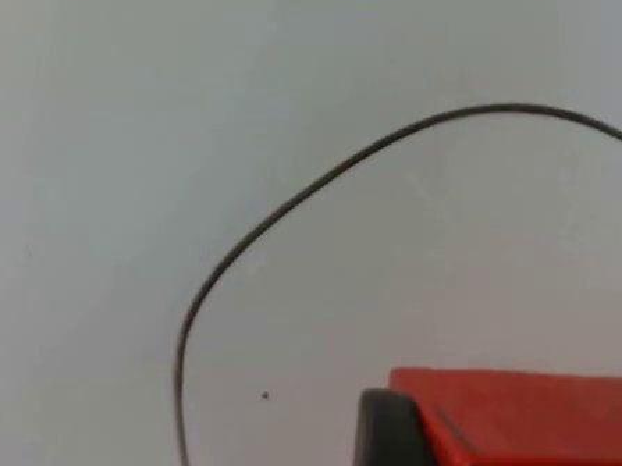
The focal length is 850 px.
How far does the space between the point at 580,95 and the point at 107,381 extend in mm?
94

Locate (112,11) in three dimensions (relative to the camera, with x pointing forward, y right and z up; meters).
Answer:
(0.145, -0.034, 0.038)

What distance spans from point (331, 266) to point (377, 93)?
0.101 ft

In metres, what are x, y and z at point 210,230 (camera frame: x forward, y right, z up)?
(0.143, -0.017, 0.000)

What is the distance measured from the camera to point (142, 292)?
0.142 meters

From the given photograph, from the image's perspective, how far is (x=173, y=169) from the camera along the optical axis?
0.144 meters

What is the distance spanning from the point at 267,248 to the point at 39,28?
55mm

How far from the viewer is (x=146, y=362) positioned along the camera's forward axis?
0.142m

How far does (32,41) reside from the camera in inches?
5.69

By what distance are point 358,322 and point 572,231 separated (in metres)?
0.039

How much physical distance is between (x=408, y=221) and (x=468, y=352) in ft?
0.079

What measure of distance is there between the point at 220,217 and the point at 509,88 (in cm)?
5.4

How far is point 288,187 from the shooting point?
0.144 meters

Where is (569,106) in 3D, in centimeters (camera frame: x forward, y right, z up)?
(14.7, 4.4, 2.2)

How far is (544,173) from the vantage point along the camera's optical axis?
0.146 meters

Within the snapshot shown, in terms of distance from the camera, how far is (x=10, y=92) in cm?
14.4

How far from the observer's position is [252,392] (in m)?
0.142

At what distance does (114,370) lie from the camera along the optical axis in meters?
0.141
